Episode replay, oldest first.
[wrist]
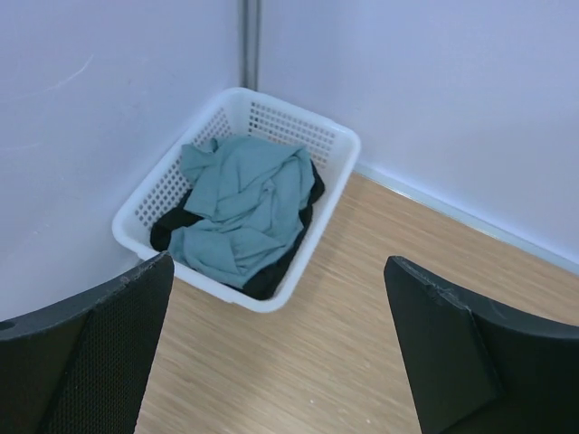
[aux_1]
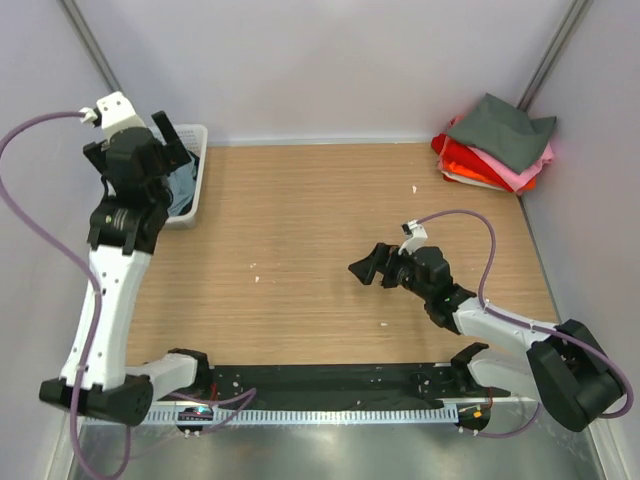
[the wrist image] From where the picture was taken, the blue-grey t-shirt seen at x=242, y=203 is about 0.577 m away.
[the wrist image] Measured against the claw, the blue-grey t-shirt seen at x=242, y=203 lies left.
